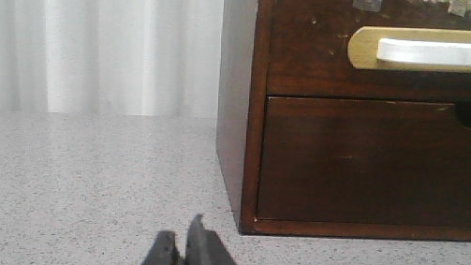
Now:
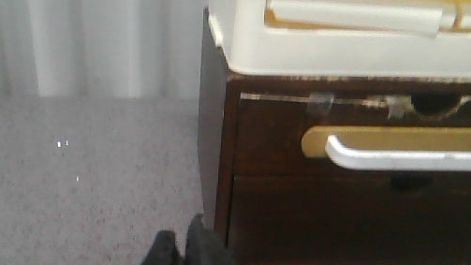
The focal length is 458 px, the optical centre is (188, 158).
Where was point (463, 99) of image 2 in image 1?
out of view
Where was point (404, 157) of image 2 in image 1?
out of view
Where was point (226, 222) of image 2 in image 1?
[256, 162]
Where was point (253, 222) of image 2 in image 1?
[289, 162]
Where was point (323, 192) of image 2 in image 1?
[375, 119]
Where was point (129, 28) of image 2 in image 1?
[145, 42]
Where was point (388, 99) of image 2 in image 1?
out of view
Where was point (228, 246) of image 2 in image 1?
[258, 198]
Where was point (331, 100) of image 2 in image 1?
out of view
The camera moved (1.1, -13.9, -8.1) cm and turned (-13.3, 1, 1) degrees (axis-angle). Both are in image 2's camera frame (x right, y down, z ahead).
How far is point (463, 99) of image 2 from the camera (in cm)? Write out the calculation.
Match in image 1: out of view, so can't triangulate
Estimated depth ≈ 36.8 cm
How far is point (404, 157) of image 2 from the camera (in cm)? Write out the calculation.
Match in image 1: out of view, so can't triangulate
Estimated depth ≈ 35.6 cm
